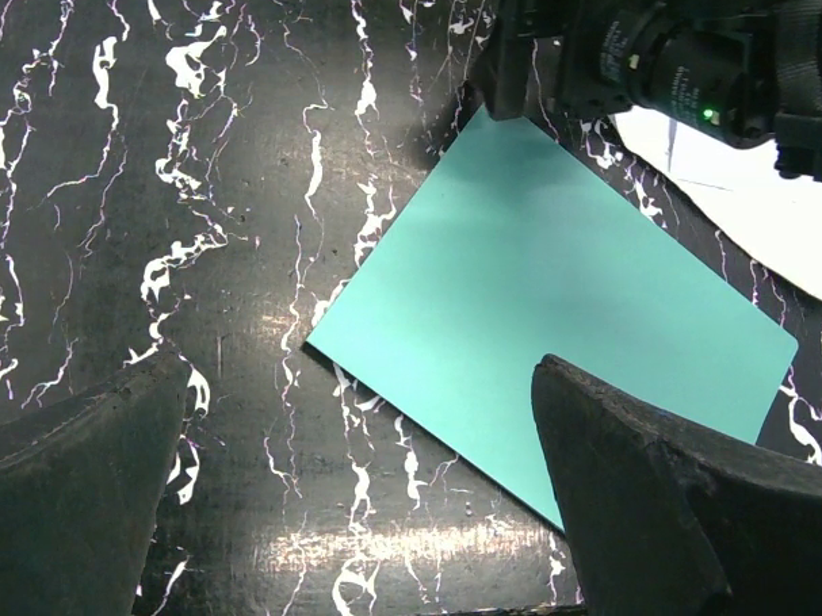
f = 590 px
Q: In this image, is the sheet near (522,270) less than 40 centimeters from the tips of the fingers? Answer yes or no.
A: Yes
